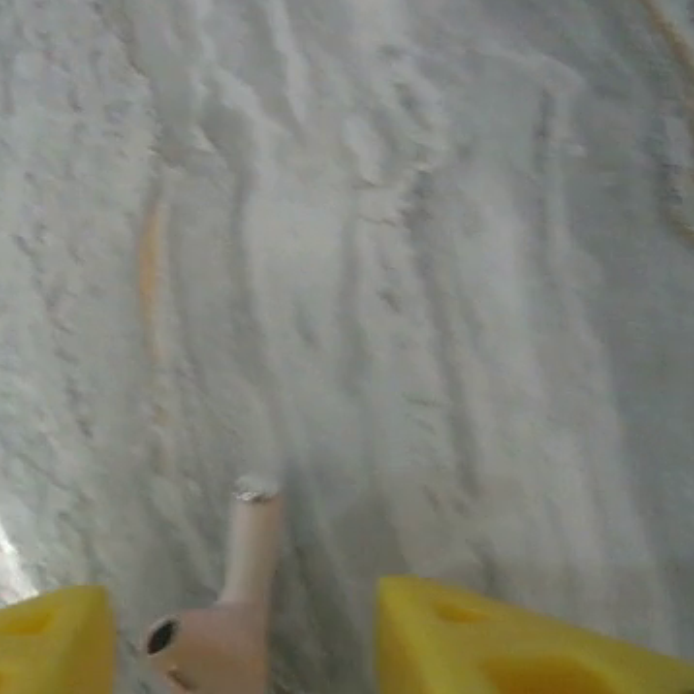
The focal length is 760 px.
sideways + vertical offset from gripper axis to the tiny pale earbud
0.4 centimetres to the left / 0.3 centimetres down
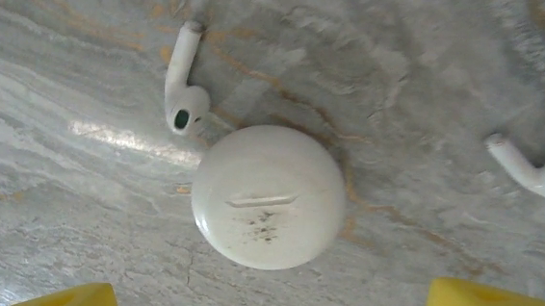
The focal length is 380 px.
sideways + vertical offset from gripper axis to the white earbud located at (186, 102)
2.4 centimetres to the left / 4.0 centimetres up
